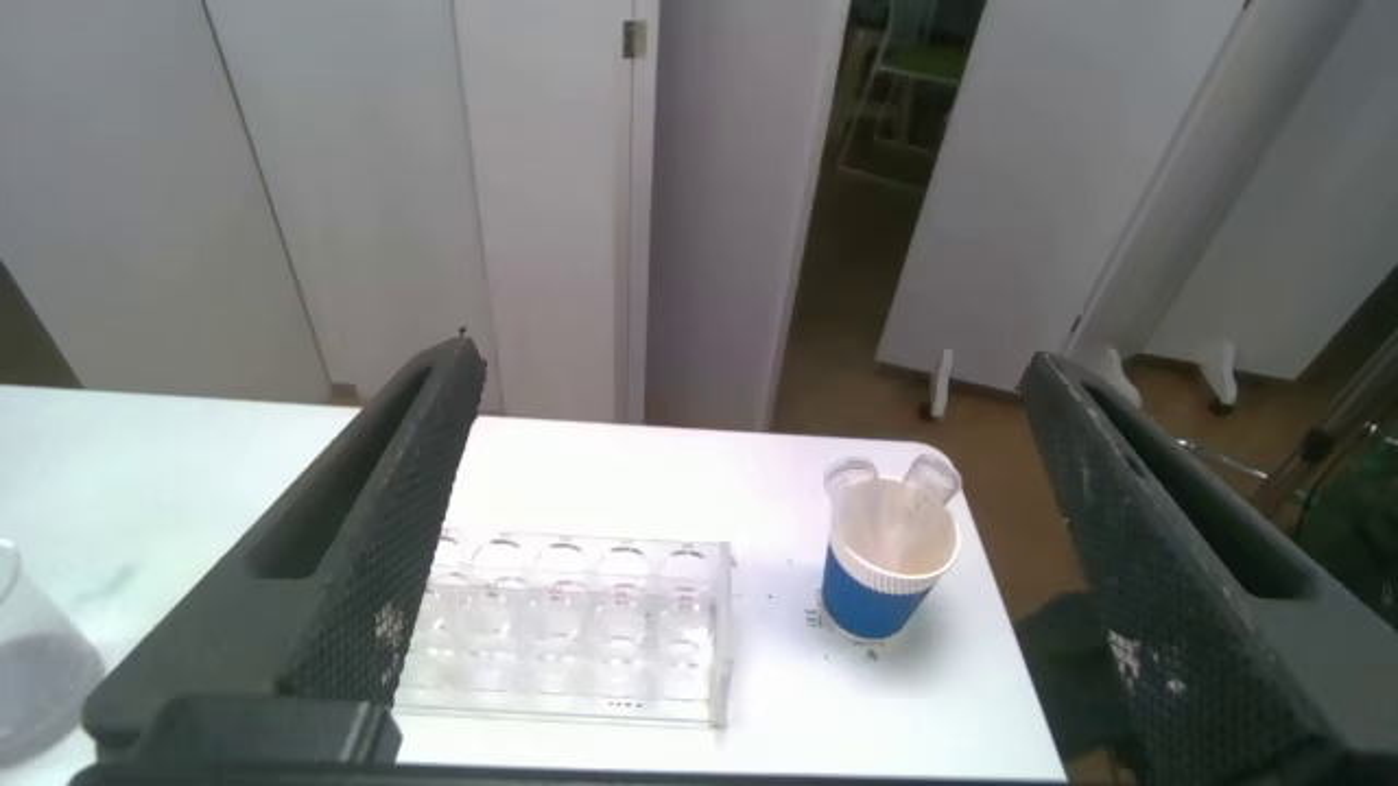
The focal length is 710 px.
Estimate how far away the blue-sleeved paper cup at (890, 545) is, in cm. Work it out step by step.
Real span ≈ 10.0 cm
Opposite edges: (887, 637), (893, 480)
Span in the image = √((893 − 887)² + (637 − 480)²) = 157 px
Distance = focal length × real span ÷ span in the image = 710 × 10.0 ÷ 157 = 45.2 cm
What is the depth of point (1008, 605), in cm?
132.2
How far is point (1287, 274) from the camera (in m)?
1.68
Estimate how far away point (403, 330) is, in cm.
150.8
